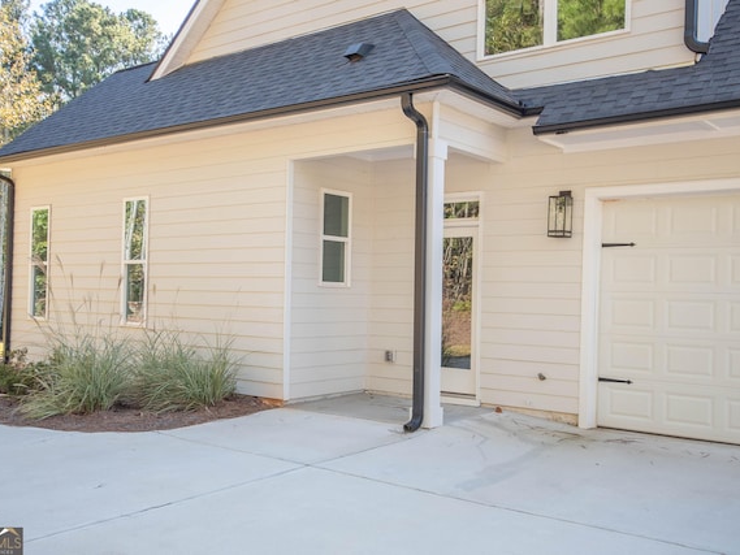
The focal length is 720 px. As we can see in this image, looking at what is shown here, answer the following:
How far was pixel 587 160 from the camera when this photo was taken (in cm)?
712

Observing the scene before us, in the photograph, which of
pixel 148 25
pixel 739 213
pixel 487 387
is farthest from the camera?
pixel 148 25

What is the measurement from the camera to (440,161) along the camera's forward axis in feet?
21.8

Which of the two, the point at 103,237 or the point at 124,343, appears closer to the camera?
the point at 124,343

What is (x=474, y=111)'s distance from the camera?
693 cm

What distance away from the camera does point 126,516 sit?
424 cm

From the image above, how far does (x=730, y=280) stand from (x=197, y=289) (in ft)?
19.0

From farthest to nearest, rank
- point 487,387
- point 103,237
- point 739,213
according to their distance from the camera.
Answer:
1. point 103,237
2. point 487,387
3. point 739,213

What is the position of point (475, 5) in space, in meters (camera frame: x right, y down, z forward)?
(1.16, -3.01, 7.94)

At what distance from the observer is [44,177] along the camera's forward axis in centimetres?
1091

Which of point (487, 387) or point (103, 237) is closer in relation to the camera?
point (487, 387)

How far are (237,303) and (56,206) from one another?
428 cm

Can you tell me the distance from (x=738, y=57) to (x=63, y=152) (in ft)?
26.9

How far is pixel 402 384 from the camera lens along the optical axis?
27.7ft

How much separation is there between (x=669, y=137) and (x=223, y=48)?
6.29 meters

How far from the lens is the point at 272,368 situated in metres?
7.83

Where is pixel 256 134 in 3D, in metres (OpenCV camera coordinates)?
(-1.29, -1.63, 8.16)

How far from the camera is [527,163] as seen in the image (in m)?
7.48

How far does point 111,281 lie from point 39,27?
2515cm

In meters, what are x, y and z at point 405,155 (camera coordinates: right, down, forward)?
(0.40, -1.38, 8.10)

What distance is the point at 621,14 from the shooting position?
706cm

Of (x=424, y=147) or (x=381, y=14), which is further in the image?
(x=381, y=14)

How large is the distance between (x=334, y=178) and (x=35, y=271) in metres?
5.70
